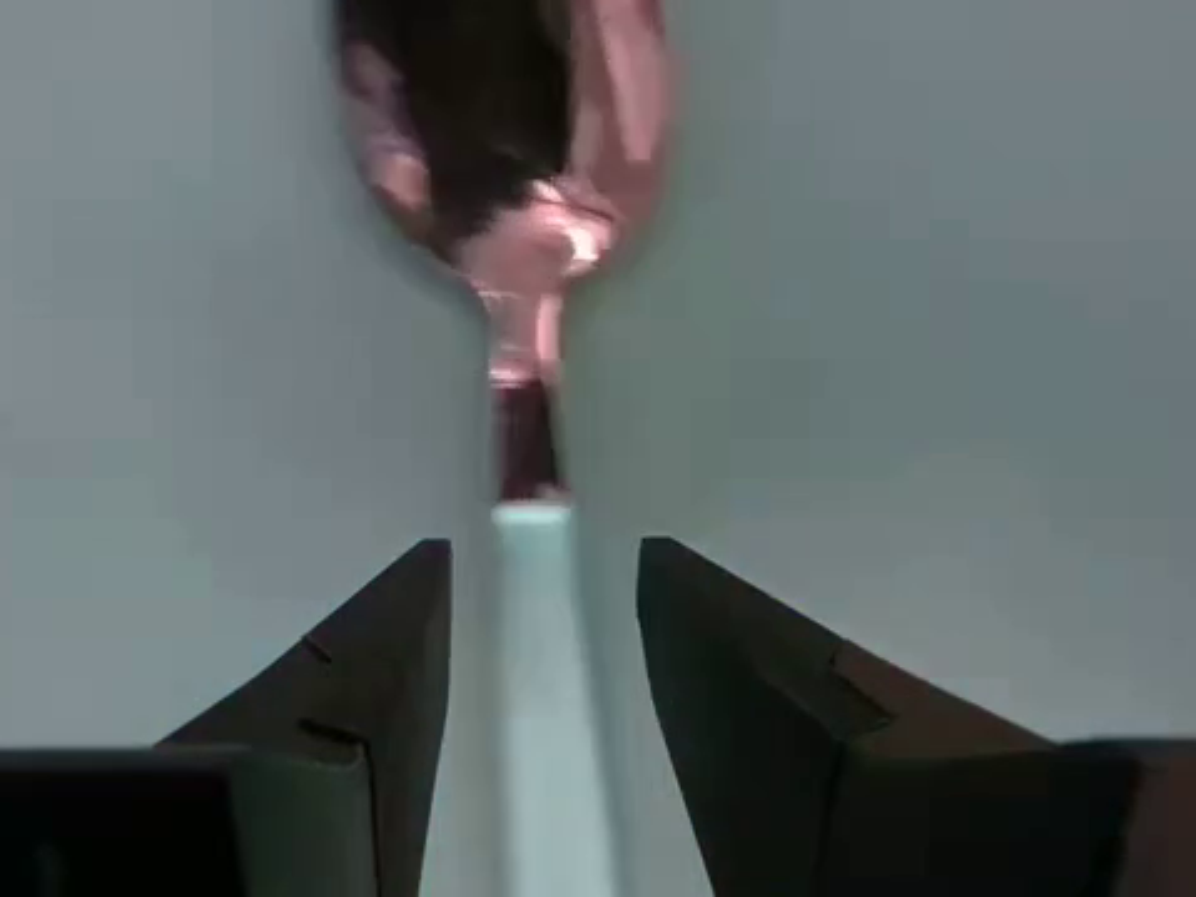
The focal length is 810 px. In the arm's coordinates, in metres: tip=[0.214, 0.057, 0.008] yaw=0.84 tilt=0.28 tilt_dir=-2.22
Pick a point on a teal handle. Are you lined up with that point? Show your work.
Teal handle: pixel (541, 651)
Spot straight below the gripper: (578, 552)
Gap right in the picture ≈ -0.005 m
Gap up in the picture ≈ -0.018 m
Picture right, in the arm's axes = (cos(yaw), sin(yaw)) = (cos(0.84), sin(0.84)) = (0.667, 0.745)
Picture up, in the arm's axes = (-sin(yaw), cos(yaw)) = (-0.745, 0.667)
Move = gap right × picture right + gap up × picture up = -0.005 × (0.667, 0.745) + (-0.018) × (-0.745, 0.667) = (0.010, -0.016) m
Target = tip + move = (0.214, 0.057) + (0.010, -0.016) = (0.224, 0.041) m
Length of the move = √(0.010² + (-0.016)²) = 0.019 m
Lined up (within 0.02 m)? 0.019 < 0.02, so yes
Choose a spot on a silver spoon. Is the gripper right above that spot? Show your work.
Silver spoon: pixel (504, 125)
Spot straight below the gripper: (578, 552)
Gap right in the picture ≈ -0.011 m
Gap up in the picture ≈ 0.057 m
Picture right, in the arm's axes = (cos(yaw), sin(yaw)) = (cos(0.84), sin(0.84)) = (0.667, 0.745)
Picture up, in the arm's axes = (-sin(yaw), cos(yaw)) = (-0.745, 0.667)
Move = gap right × picture right + gap up × picture up = -0.011 × (0.667, 0.745) + 0.057 × (-0.745, 0.667) = (-0.050, 0.030) m
Target = tip + move = (0.214, 0.057) + (-0.050, 0.030) = (0.164, 0.087) m
Length of the move = √((-0.050)² + 0.030²) = 0.058 m
Lined up (within 0.02 m)? 0.058 ≥ 0.02, so no
